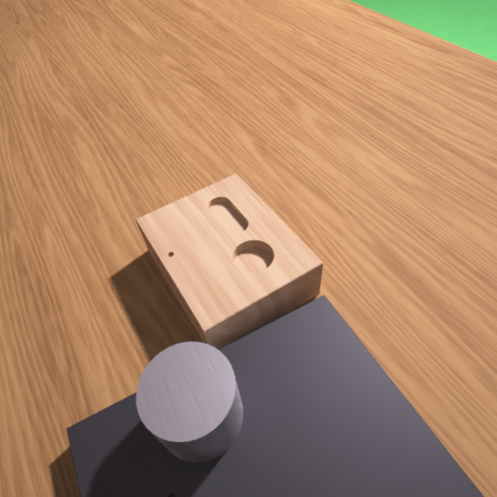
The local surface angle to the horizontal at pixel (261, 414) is 0 degrees.
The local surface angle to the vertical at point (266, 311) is 0 degrees.
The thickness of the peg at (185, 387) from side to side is 4.4 cm.
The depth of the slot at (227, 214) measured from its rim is 0.5 cm.
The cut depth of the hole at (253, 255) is 0.7 cm.
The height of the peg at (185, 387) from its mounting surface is 3.9 cm.
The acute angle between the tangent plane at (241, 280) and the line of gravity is 90 degrees.
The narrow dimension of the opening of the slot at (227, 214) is 1.6 cm.
